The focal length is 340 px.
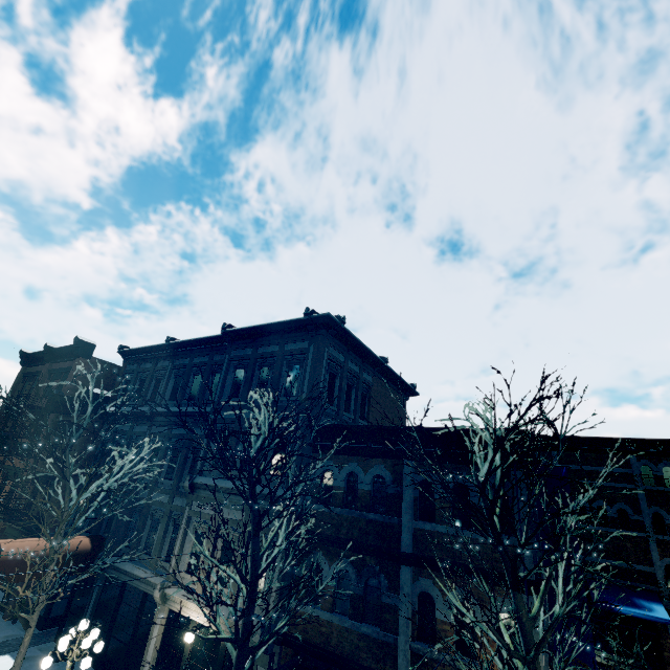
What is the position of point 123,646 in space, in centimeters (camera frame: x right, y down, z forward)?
(-839, 1233, 1326)

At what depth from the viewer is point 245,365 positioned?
1574cm

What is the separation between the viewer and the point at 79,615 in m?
14.9

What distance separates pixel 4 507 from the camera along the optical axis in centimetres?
2028

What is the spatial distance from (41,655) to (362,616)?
47.8 ft

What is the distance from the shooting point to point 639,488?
64.2 ft

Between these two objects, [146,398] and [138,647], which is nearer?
[138,647]

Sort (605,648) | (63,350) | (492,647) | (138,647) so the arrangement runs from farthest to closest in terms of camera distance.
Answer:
1. (63,350)
2. (605,648)
3. (138,647)
4. (492,647)

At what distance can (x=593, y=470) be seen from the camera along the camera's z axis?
69.0 ft

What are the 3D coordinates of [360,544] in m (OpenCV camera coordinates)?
(0.78, 6.36, 10.16)

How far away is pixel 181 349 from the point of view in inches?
748

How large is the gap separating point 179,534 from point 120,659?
5.06m

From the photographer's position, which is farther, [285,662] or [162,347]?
[162,347]

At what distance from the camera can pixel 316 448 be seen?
489 inches

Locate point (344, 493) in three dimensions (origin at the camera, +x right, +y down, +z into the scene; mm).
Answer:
(338, 5396, 11398)

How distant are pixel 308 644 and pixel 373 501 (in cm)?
431

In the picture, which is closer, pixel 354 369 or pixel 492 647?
pixel 492 647

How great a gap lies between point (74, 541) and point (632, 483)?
29.8 metres

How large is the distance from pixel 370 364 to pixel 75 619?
17.6 metres

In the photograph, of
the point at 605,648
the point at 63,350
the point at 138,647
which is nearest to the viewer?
the point at 138,647

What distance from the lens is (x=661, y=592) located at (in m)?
17.3

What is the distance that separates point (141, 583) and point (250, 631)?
10.2 m

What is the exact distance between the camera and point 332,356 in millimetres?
14539
